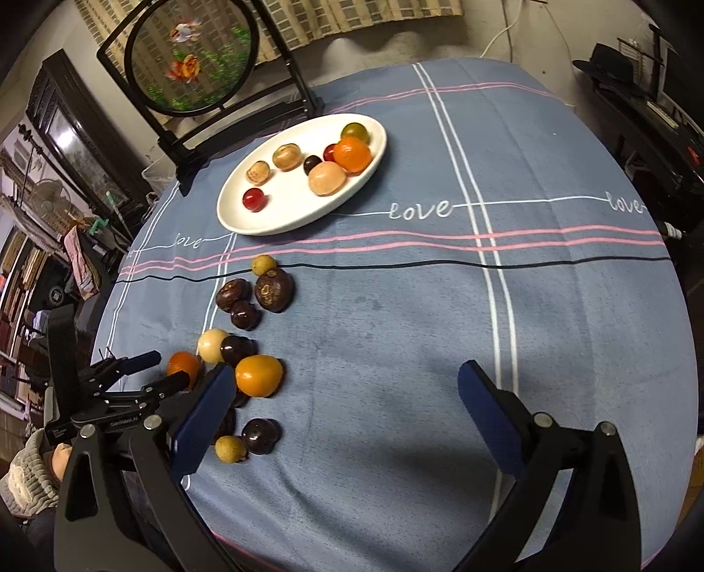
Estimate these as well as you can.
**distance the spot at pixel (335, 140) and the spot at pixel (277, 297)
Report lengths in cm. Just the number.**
26.5

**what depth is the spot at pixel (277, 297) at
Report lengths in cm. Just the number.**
25.5

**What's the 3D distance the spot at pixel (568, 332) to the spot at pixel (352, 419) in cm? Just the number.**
18.0

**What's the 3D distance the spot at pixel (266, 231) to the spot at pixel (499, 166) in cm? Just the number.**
27.0

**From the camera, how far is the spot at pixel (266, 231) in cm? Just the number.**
27.8

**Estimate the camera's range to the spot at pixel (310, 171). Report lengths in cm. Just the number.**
30.7

